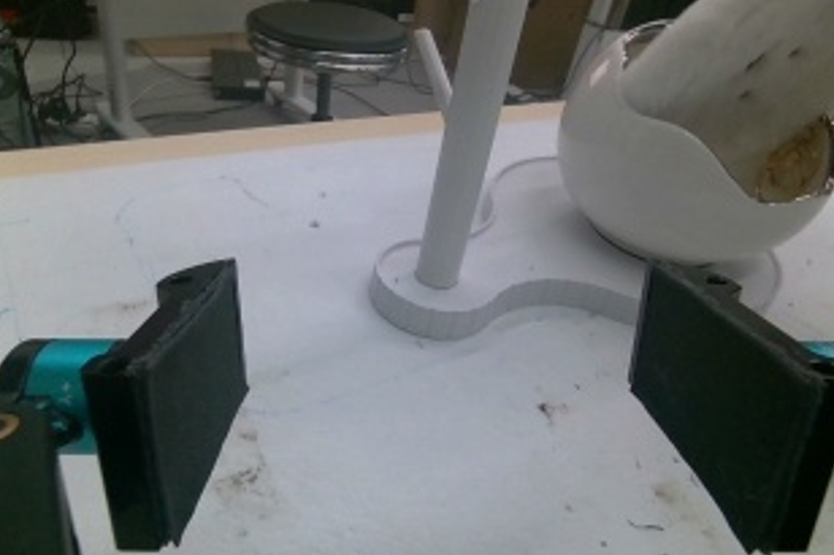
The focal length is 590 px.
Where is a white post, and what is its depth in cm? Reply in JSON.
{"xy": [496, 12], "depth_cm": 19.7}
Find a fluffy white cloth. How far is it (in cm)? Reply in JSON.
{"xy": [781, 47], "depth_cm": 23.4}
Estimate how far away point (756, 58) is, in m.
0.237
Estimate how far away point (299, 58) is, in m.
1.010
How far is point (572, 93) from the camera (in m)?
0.301
